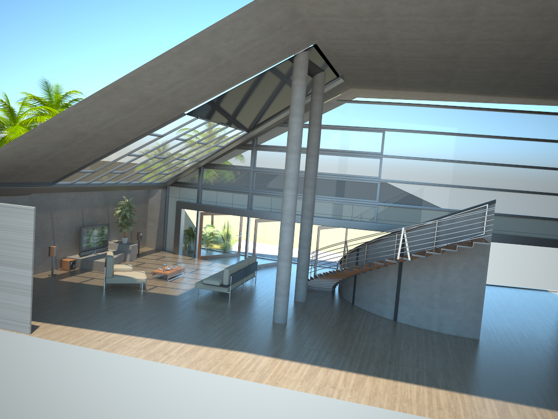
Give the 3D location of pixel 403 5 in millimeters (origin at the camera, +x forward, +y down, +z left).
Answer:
(8855, -3729, -2282)

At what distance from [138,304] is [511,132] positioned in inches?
547

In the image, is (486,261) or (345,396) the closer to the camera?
(345,396)

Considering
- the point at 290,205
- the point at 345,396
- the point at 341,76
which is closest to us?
the point at 345,396

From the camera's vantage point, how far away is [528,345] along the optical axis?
12346mm

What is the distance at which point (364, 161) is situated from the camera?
59.1 feet

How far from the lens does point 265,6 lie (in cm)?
896

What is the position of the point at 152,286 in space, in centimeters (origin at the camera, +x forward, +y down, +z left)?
(1514, 242, 397)

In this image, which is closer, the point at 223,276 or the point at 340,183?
the point at 223,276

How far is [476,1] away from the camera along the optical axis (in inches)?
330

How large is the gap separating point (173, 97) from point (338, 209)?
28.7 feet

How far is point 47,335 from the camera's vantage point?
10.4 m

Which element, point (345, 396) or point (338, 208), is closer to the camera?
point (345, 396)

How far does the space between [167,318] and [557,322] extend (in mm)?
11638

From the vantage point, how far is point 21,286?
10.4 metres

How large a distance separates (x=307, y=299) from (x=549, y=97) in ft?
35.1

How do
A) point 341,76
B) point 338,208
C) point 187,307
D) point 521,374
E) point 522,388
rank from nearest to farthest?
point 522,388 < point 521,374 < point 187,307 < point 341,76 < point 338,208

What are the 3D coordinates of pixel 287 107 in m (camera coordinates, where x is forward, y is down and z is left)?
(16.59, -3.49, -0.29)

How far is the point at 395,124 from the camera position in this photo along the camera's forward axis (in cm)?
1773

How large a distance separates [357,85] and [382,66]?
319cm

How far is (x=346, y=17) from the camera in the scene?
9755mm

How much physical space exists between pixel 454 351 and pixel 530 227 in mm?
8151

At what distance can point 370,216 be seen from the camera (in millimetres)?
18084
